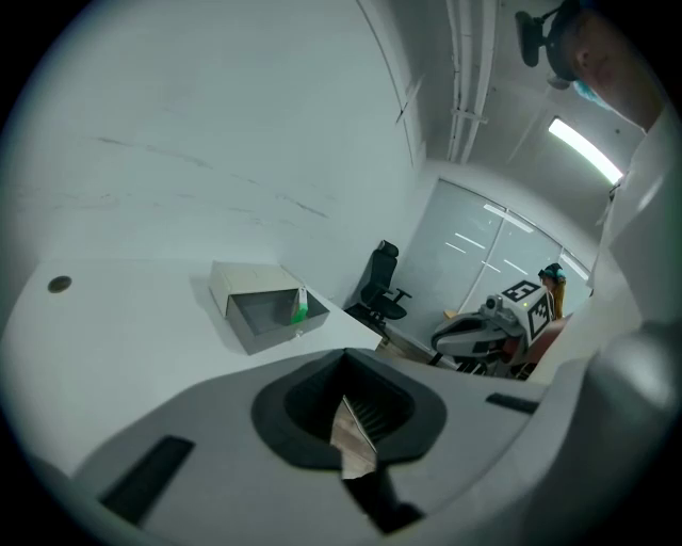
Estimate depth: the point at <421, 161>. 183.5 centimeters
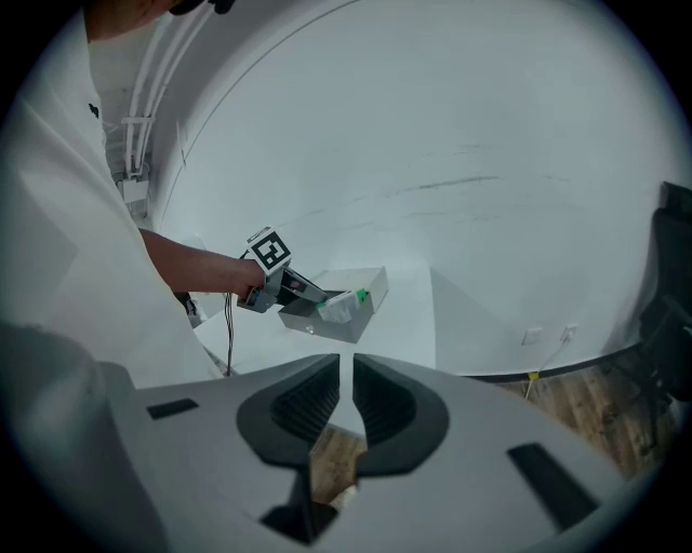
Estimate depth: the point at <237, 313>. 59.1 centimeters
